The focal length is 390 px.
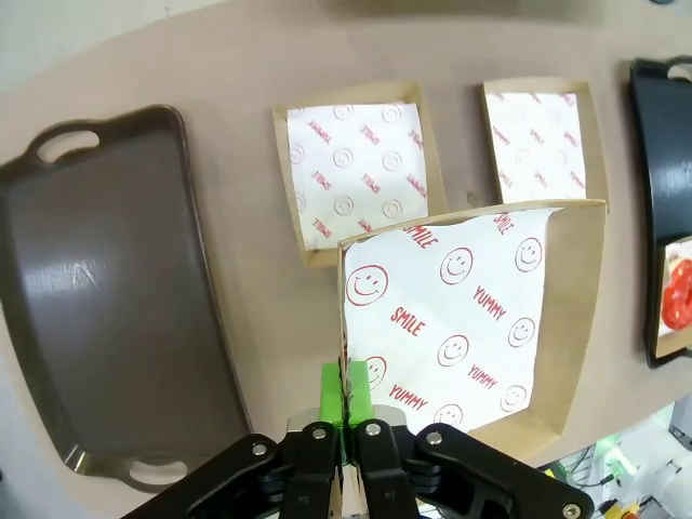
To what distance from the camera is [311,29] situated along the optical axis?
32.7 cm

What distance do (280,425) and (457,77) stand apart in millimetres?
400

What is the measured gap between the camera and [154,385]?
0.375m

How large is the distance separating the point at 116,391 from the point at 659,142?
2.326 feet

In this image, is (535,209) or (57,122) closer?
(535,209)

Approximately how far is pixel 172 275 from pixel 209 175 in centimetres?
10.2

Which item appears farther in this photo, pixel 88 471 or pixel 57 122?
pixel 88 471

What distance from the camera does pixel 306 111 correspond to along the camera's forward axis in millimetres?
336

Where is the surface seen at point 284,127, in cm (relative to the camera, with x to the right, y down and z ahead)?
(-5.5, -12.6, 34.0)

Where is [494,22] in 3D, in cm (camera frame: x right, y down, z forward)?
(15.5, -25.2, 33.1)

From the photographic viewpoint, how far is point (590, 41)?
336 mm

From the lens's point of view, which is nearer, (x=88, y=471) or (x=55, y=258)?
(x=55, y=258)

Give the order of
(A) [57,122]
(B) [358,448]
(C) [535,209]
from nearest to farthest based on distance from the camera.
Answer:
(B) [358,448], (C) [535,209], (A) [57,122]

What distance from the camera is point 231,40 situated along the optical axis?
0.325 m

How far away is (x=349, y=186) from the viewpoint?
0.352 m

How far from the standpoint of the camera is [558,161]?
0.355 meters

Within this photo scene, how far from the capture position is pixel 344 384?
0.415 feet

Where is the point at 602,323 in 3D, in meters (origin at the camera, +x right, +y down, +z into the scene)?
(0.307, 0.070, 0.394)

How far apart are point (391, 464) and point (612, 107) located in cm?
45.8

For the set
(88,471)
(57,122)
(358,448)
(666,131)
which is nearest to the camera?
(358,448)

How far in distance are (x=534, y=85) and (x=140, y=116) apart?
386 millimetres

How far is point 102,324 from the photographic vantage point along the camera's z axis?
1.184 ft

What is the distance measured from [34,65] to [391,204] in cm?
45.2
